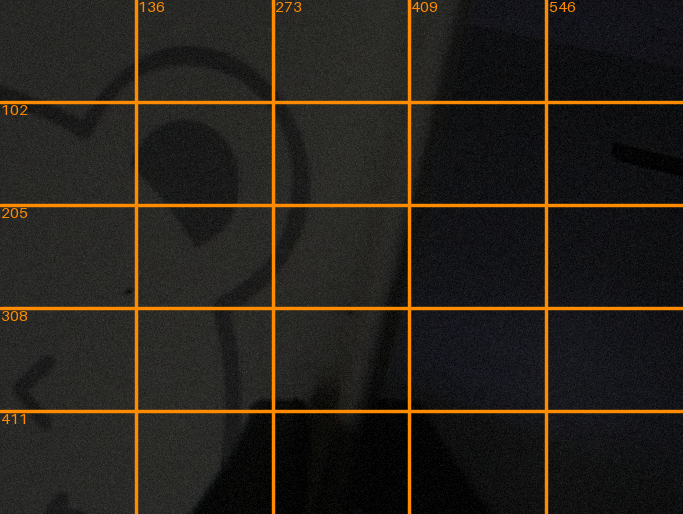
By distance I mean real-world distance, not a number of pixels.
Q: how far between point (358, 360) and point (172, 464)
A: 4.1 centimetres
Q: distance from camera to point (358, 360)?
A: 12.5 centimetres
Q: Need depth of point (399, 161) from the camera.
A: 12.7 centimetres
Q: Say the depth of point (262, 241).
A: 15.0 centimetres
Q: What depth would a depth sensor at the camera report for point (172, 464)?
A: 15.1 centimetres
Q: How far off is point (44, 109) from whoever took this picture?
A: 16.6 centimetres
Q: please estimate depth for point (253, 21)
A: 15.2 centimetres
